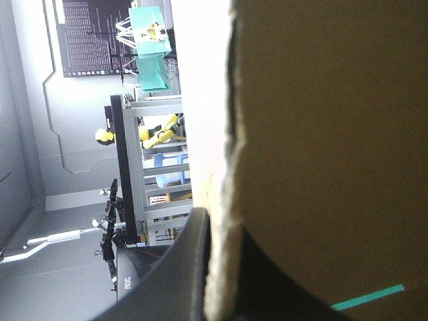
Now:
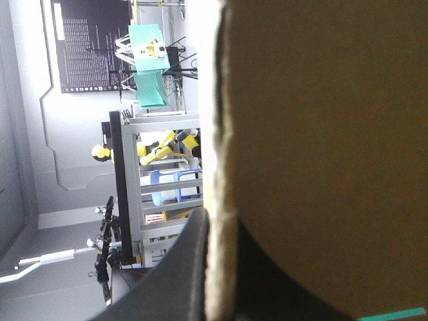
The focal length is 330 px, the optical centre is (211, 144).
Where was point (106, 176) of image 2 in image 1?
[110, 159]
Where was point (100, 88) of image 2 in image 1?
[102, 72]
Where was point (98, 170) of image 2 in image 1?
[102, 153]
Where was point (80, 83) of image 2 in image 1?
[82, 68]
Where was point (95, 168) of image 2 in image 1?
[99, 151]
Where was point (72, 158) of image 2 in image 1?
[76, 142]
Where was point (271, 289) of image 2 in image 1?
on the gripper
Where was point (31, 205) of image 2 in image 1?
[37, 188]
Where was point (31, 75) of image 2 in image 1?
[33, 60]
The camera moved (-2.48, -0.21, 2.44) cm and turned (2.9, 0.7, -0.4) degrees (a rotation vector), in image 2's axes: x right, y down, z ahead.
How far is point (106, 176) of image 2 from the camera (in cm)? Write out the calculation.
In image 1: (110, 159)
Lens distortion: small
Without the rotation = (110, 159) rotated by (-2.9, -0.7, 0.4) degrees = (105, 175)
Disparity in x = 105 - 106 = -1 px, too small to triangulate
Depth ≈ 477.8 cm
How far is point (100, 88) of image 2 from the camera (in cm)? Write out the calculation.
In image 1: (102, 72)
Lens distortion: small
Without the rotation = (102, 72) rotated by (-2.9, -0.7, 0.4) degrees = (99, 88)
Disparity in x = 99 - 100 = -1 px, too small to triangulate
Depth ≈ 451.9 cm
